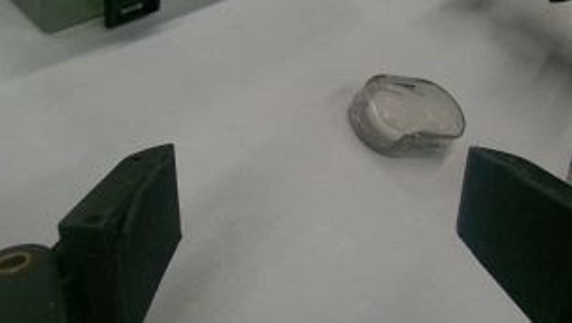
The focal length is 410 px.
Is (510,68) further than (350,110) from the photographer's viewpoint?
Yes

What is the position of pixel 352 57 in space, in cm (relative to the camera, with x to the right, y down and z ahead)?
(3.9, -6.2, 24.6)

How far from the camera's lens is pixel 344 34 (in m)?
0.255

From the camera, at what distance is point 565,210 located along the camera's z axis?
0.073 metres

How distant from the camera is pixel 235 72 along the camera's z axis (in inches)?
7.91

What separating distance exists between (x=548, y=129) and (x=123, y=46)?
0.281 meters

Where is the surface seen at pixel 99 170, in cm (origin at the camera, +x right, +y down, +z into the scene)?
(-6.8, 0.3, 14.7)

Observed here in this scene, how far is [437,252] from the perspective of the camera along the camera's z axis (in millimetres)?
190

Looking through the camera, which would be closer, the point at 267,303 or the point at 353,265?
the point at 267,303

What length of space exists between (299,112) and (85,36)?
4.03 inches

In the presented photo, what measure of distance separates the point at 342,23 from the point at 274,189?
0.455 feet

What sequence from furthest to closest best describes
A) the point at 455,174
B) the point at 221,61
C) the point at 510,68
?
the point at 510,68 → the point at 455,174 → the point at 221,61

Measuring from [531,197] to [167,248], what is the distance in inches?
3.08

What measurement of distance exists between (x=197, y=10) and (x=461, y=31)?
0.695 feet

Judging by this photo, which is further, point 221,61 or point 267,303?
point 221,61

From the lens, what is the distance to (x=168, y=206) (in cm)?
9.6

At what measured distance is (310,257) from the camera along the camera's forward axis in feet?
0.534

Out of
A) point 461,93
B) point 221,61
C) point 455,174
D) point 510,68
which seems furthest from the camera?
point 510,68

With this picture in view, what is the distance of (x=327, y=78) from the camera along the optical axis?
0.226 meters

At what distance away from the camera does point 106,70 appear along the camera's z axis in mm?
171

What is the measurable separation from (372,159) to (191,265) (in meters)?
0.106

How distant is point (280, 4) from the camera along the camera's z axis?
9.68 inches

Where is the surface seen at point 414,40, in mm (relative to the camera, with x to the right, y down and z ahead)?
(88, -83, 284)
